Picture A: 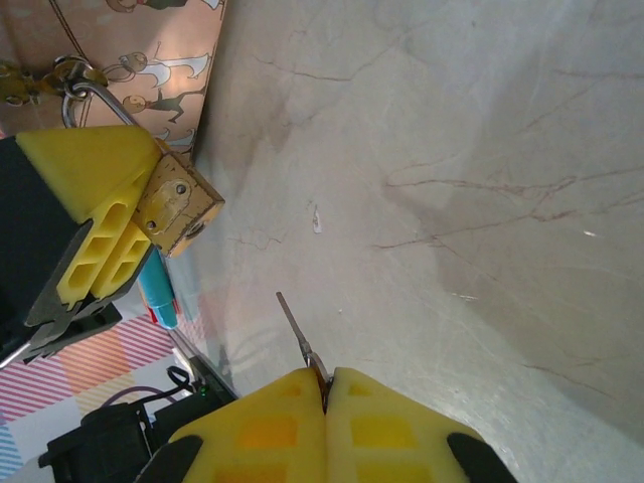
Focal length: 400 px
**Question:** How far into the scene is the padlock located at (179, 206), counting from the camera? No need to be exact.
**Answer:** 14cm

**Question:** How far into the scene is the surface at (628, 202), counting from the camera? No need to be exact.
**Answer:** 6cm

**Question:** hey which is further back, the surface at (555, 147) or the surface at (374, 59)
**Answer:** the surface at (374, 59)

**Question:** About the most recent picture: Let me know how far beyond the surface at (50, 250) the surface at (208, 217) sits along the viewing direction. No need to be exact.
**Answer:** 2cm

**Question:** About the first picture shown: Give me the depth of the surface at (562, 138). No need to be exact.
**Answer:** 7cm

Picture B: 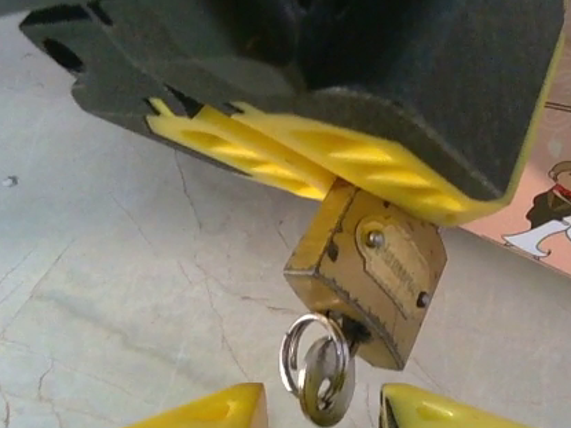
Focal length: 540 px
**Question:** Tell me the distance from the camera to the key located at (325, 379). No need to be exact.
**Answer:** 9cm

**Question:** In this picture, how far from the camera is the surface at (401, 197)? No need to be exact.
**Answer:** 8cm

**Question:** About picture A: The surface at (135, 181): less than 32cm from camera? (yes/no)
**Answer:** yes

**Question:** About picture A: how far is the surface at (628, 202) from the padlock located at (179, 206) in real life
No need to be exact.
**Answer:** 12cm

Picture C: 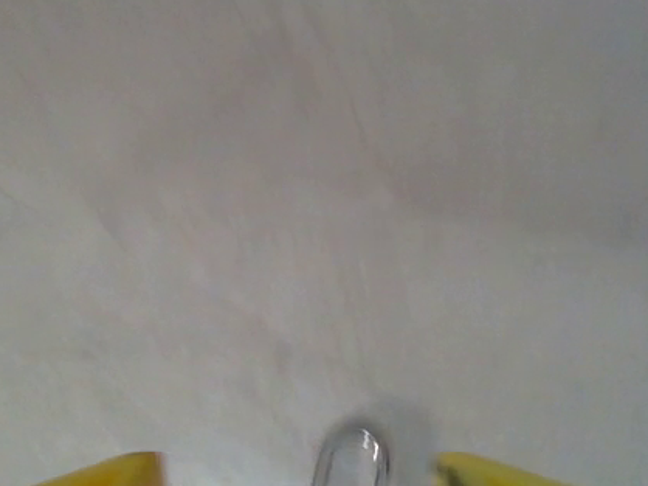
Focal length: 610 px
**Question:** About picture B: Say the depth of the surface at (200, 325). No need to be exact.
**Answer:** 16cm

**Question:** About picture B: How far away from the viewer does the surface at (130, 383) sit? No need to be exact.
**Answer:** 15cm

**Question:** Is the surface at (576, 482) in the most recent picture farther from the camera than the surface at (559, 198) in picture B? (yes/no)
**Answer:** yes

